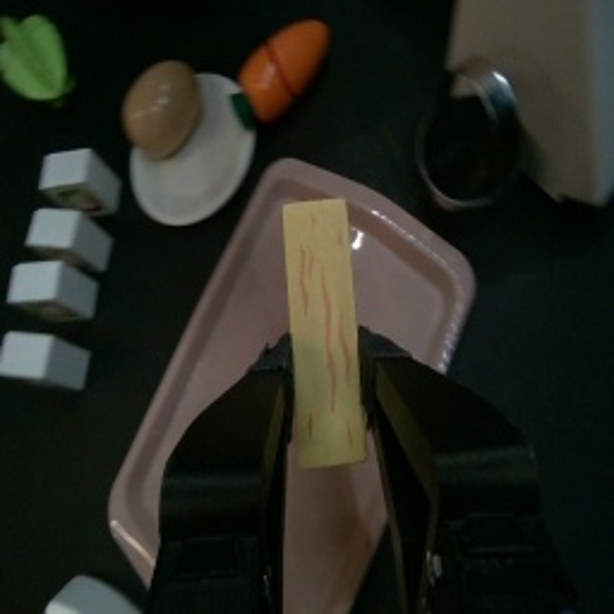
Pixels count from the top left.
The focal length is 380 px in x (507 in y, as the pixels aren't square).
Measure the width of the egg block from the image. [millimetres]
approximately 22 millimeters
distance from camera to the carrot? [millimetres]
approximately 264 millimeters
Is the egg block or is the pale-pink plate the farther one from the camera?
the pale-pink plate
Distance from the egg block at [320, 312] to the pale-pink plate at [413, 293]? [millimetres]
approximately 121 millimeters
